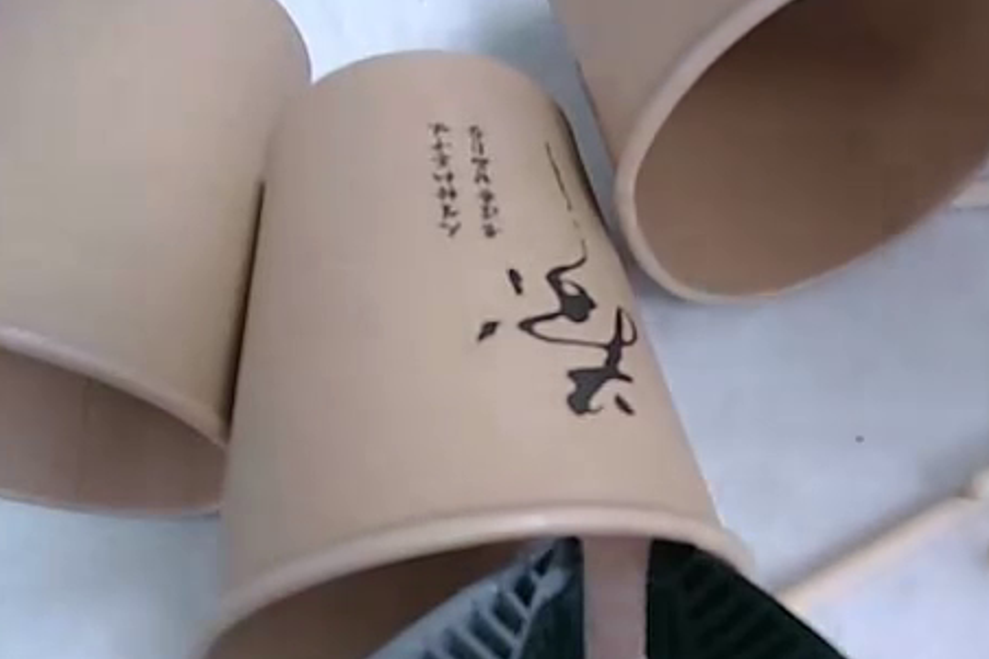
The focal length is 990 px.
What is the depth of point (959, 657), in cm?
16.0
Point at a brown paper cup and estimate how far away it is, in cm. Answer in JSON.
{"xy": [454, 397], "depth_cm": 11.2}
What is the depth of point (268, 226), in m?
0.147
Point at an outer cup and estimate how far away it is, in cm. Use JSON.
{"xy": [119, 79], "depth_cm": 15.2}
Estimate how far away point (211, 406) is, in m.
0.140
